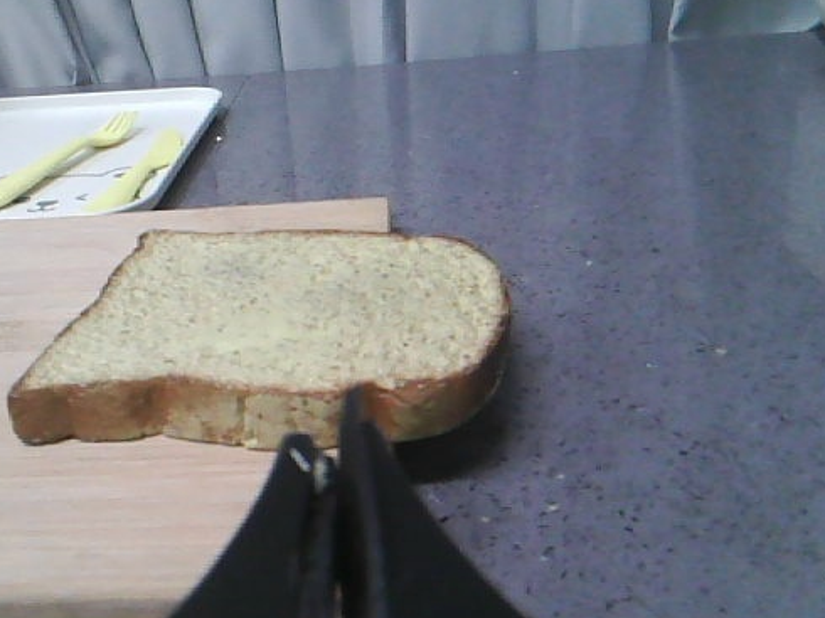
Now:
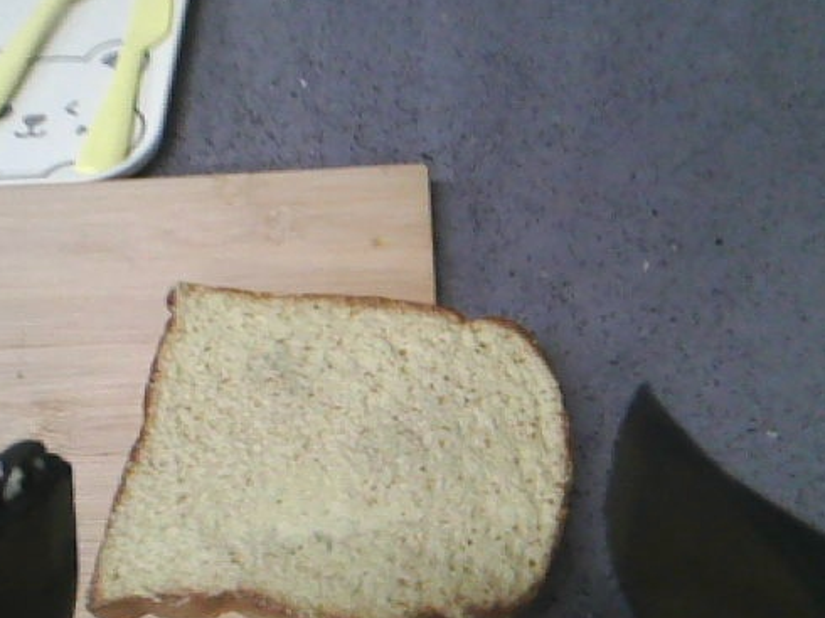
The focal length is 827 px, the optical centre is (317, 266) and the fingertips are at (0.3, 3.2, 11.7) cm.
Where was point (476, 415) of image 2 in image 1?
[418, 282]
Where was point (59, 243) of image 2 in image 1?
[48, 243]
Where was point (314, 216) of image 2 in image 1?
[282, 223]
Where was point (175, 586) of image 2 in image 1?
[105, 378]
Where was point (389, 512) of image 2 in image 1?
[328, 331]
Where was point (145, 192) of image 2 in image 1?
[133, 218]
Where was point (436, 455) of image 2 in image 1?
[378, 302]
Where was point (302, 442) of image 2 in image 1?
[249, 299]
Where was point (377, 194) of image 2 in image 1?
[342, 210]
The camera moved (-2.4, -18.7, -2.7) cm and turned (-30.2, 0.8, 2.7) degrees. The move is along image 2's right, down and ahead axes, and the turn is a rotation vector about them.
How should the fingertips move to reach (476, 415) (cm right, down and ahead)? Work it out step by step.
Same point in image 1: (418, 282)
Lens distortion: small
Corrected for the turn = (418, 282) rotated by (30.2, -0.8, -2.7) degrees = (409, -199)
Shift in y = -199 - 415 = -614 px
Pixels from centre = -199 - 266 = -465 px
Depth = (focal length · move down - pixels from centre · move ahead) / shift = (827 · (-18.7) - (-465) · (-2.7)) / (-614) = (-15464.9 - 1255.5) / (-614) = -16720.4 / (-614) = 27.2 cm
Right of the camera = (x - centre x) · depth / focal length = (476 - 317) · 27.2 / 827 = 5.2 cm
Down from the camera = (y - centre y) · depth / focal length = (415 - 266) · 27.2 / 827 = 4.9 cm
Offset = (right, down, depth) - fingertips = (5.2, 4.9, 27.2) - (0.3, 3.2, 11.7) = (4.9, 1.7, 15.5) cm
Between the fingers? no
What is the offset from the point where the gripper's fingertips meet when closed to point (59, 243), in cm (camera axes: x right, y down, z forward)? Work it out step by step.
Same point in image 1: (48, 243)
Lens distortion: small
Corrected for the turn = (48, 243) rotated by (30.2, -0.8, -2.7) degrees = (-25, -231)
Shift in y = -231 - 243 = -474 px
Pixels from centre = -231 - 266 = -497 px
Depth = (focal length · move down - pixels from centre · move ahead) / shift = (827 · (-18.7) - (-497) · (-2.7)) / (-474) = (-15464.9 - 1341.9) / (-474) = -16806.8 / (-474) = 35.5 cm
Right of the camera = (x - centre x) · depth / focal length = (59 - 317) · 35.5 / 827 = -11.1 cm
Down from the camera = (y - centre y) · depth / focal length = (243 - 266) · 35.5 / 827 = -1.0 cm
Offset = (right, down, depth) - fingertips = (-11.1, -1.0, 35.5) - (0.3, 3.2, 11.7) = (-11.4, -4.2, 23.8) cm
Between the fingers? no
